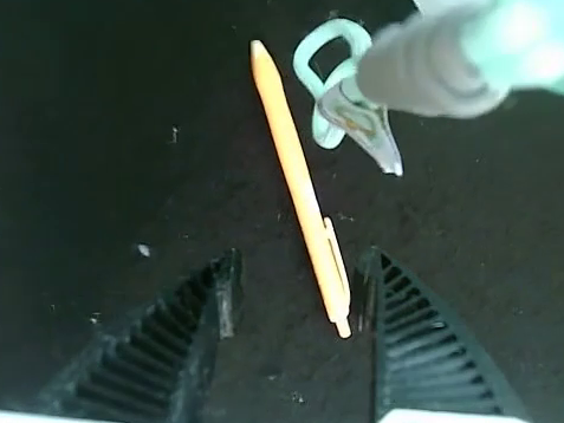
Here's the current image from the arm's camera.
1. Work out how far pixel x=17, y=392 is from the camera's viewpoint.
25.5 cm
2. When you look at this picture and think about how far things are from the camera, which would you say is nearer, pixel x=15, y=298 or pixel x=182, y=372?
pixel x=182, y=372
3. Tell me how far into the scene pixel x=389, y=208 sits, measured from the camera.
27.6 cm
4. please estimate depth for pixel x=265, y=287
27.0 cm
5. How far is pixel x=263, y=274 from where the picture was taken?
26.9 cm
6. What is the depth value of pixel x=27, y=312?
25.1 cm
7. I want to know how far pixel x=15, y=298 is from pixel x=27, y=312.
0.9 cm
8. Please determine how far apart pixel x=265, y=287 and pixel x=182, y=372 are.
17.4 cm
